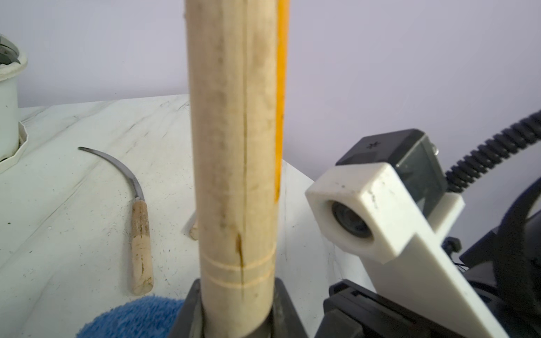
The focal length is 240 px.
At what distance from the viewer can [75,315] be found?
0.730 feet

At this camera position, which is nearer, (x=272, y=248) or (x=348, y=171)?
(x=272, y=248)

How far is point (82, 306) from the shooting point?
0.230 m

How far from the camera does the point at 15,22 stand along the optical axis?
0.336 meters

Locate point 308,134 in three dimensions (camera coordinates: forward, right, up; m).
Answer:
(0.729, 0.110, 0.098)

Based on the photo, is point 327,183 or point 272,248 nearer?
point 272,248

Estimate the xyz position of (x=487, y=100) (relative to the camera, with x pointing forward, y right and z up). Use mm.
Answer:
(558, 452, 137)

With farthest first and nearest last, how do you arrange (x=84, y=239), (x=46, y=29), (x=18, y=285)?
(x=46, y=29) → (x=84, y=239) → (x=18, y=285)

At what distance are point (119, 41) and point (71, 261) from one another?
1.537ft

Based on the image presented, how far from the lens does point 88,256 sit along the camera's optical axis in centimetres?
26.7

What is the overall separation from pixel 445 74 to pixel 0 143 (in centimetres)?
81.5

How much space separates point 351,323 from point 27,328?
28.4cm

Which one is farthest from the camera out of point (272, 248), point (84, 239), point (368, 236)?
point (84, 239)

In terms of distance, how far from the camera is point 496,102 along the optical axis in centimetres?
55.3

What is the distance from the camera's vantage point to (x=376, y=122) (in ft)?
2.126

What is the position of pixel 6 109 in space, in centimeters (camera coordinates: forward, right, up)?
(25.7, -33.5, 7.1)

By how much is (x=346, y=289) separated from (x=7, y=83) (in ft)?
1.330

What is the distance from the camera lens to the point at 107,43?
1.573ft

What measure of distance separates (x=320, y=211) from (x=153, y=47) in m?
0.662

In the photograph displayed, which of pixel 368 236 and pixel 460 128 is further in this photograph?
pixel 460 128

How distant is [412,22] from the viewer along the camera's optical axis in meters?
0.563

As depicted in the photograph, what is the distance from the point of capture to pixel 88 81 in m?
0.485

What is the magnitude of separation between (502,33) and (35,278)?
842 millimetres
